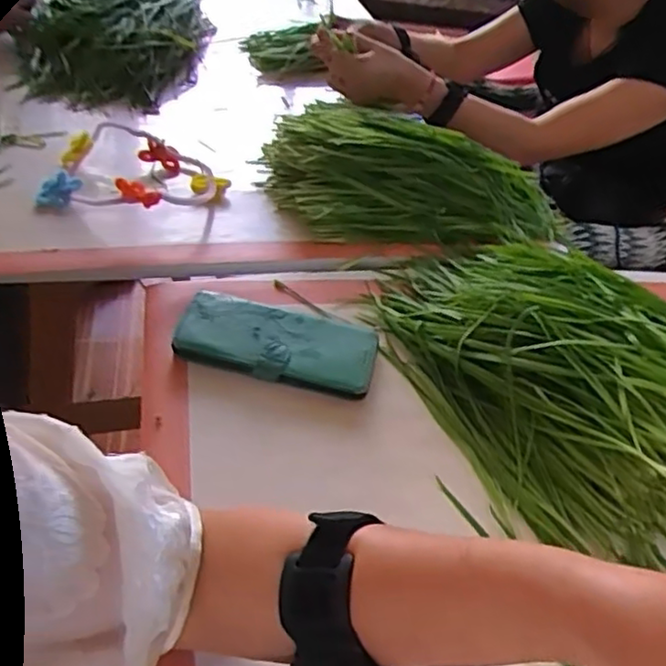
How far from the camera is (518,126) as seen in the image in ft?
3.014

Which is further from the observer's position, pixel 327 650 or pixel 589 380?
pixel 589 380

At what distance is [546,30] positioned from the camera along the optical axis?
1.145 m

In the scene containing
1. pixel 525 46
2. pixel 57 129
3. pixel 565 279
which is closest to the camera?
pixel 565 279

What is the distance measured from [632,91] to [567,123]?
3.74 inches

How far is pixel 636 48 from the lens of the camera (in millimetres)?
1000

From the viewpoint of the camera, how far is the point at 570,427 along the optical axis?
0.485 meters

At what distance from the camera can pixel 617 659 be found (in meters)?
0.233

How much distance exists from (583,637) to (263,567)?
151mm

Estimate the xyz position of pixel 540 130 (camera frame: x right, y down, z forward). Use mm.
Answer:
(288, -282, 935)

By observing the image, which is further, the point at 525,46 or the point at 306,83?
the point at 525,46

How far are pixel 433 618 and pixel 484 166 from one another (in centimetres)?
58.1

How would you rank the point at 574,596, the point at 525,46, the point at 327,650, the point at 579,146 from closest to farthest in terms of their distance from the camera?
1. the point at 574,596
2. the point at 327,650
3. the point at 579,146
4. the point at 525,46

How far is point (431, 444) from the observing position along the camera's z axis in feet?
1.679

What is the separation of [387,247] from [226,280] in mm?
180

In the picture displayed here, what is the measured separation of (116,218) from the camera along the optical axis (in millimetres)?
663

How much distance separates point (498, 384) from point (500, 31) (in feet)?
2.561

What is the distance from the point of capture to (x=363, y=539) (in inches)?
12.36

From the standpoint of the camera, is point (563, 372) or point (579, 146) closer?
point (563, 372)

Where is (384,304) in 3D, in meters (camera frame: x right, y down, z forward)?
(0.047, -0.026, 0.617)

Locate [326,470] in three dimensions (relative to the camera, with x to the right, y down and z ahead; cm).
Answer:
(-0.5, 10.5, 51.3)

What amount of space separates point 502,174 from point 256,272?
32.2 centimetres

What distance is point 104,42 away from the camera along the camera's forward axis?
34.26 inches
